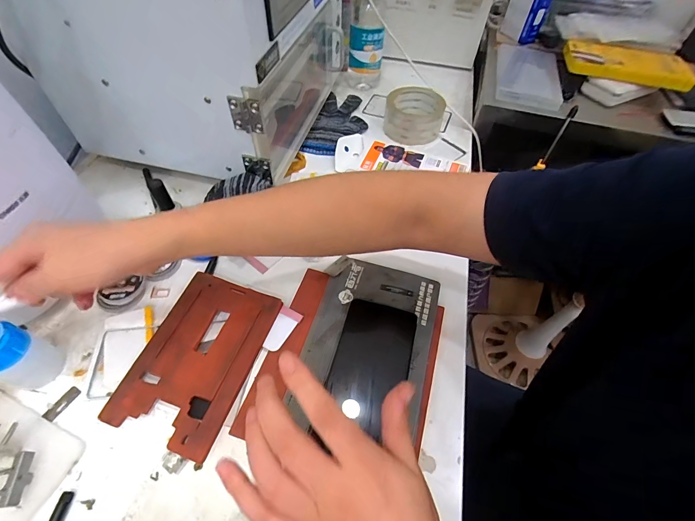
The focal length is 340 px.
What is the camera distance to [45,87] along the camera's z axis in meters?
0.423

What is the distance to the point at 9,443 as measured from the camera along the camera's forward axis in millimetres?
296

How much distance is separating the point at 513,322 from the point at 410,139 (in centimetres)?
85.3

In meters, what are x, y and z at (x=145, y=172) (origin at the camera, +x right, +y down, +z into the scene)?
(-0.302, -0.131, 0.512)

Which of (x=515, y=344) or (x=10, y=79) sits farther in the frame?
(x=515, y=344)

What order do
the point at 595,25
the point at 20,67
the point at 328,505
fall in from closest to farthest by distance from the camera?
the point at 328,505, the point at 20,67, the point at 595,25

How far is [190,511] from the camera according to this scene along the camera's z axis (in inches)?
11.13

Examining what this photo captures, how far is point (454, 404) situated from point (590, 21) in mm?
792

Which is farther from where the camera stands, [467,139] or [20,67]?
[467,139]

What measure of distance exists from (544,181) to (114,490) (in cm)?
44.1

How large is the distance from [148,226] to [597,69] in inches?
28.00

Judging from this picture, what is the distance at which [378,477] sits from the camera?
0.209 meters

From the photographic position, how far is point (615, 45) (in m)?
0.604

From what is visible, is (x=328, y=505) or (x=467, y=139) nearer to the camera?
(x=328, y=505)

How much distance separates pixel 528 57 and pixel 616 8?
18.8 cm

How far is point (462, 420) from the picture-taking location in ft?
1.090

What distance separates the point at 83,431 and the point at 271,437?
0.733 ft

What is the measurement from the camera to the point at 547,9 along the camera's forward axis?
2.085 ft

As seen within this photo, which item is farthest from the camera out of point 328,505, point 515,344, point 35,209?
point 515,344

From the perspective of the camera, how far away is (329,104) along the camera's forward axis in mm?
640

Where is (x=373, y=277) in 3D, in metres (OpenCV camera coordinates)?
(0.031, 0.021, 0.416)

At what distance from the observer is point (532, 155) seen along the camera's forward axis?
0.627 m

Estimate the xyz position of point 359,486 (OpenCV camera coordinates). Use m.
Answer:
(0.007, 0.135, 0.204)
